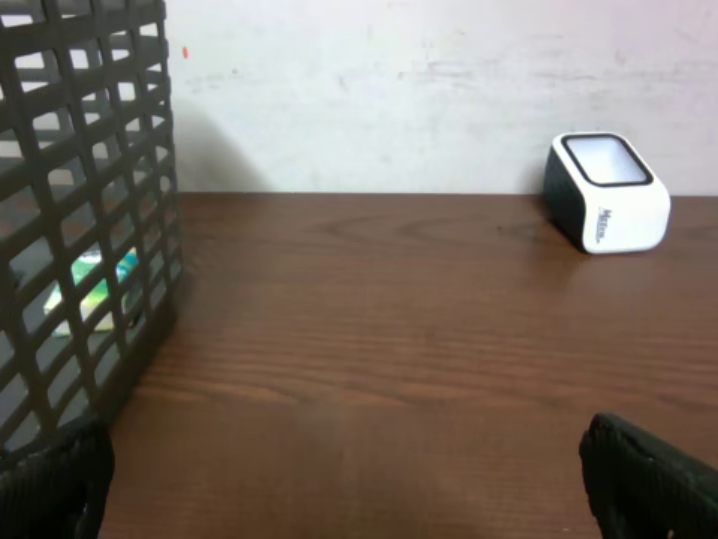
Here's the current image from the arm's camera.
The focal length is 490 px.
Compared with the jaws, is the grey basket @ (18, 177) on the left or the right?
Should be left.
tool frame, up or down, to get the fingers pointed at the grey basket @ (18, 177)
You'd move up.
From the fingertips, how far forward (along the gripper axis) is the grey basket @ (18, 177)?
About 11.5 centimetres along the axis.
